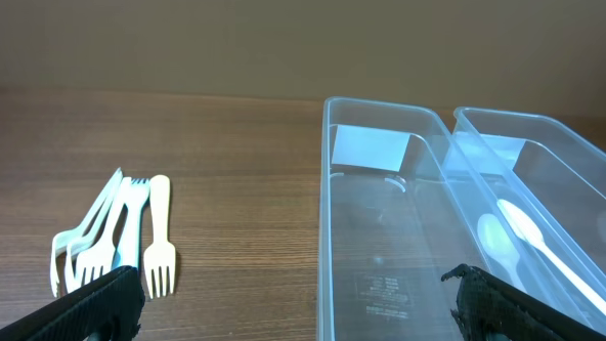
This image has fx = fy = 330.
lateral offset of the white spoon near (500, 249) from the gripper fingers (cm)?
Right 17.6 centimeters

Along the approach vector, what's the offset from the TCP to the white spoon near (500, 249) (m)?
0.158 meters

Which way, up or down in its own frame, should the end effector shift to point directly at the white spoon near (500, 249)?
Down

